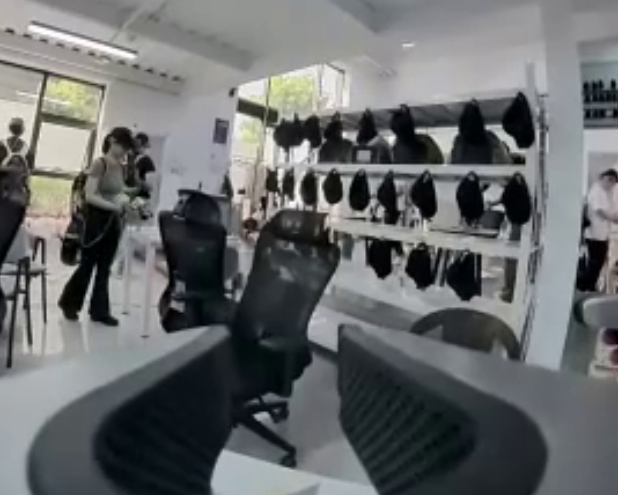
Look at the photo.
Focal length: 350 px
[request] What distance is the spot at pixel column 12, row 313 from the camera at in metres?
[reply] 1.68 metres
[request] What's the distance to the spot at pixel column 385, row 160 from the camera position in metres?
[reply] 2.36 metres
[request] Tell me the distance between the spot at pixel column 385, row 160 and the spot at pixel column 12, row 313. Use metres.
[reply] 2.56 metres
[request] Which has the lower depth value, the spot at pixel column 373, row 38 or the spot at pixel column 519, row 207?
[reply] The spot at pixel column 519, row 207
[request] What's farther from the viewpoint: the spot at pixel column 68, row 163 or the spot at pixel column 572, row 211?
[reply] The spot at pixel column 68, row 163
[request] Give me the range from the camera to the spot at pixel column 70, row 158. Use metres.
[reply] 3.71 metres
